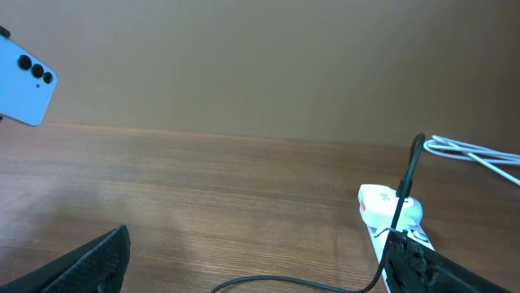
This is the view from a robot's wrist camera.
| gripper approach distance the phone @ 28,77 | 20.5 centimeters |
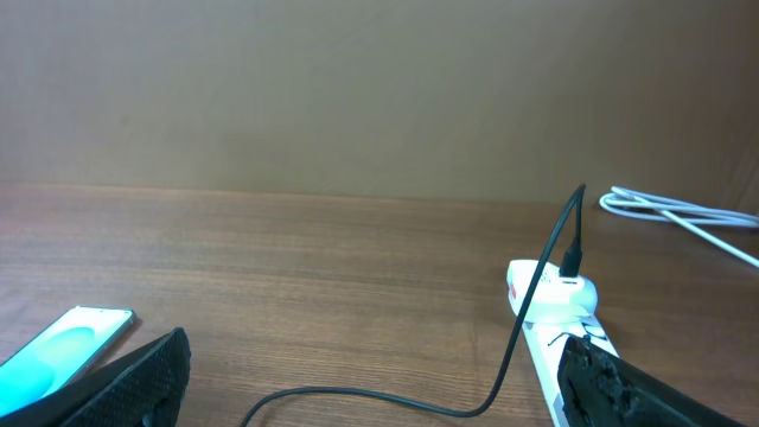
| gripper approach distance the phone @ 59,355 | 16.7 centimeters |
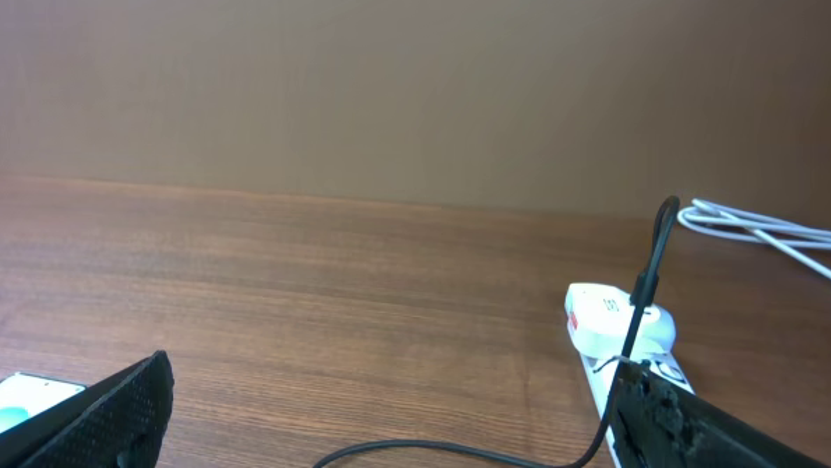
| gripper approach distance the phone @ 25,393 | 15.9 centimeters |
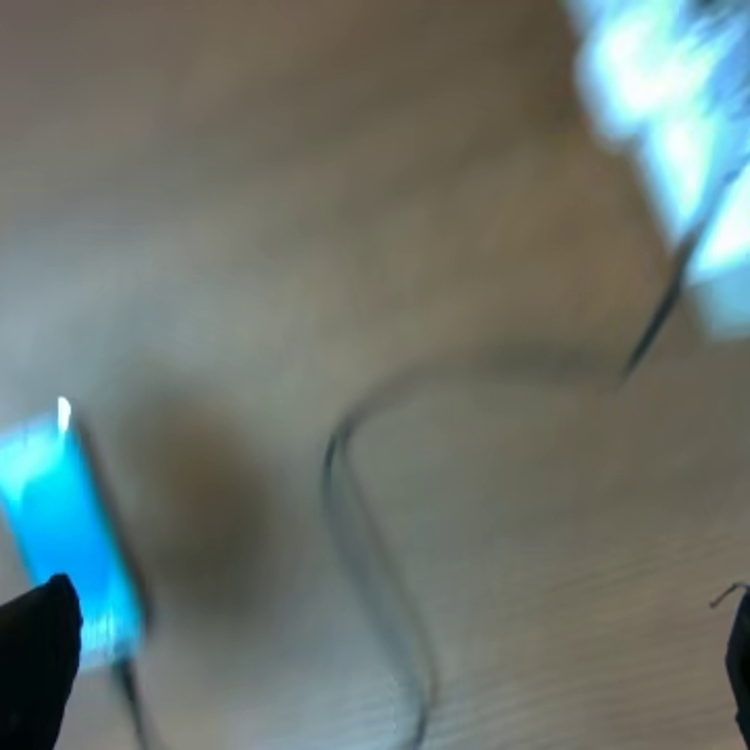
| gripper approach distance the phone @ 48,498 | 27.3 centimeters |
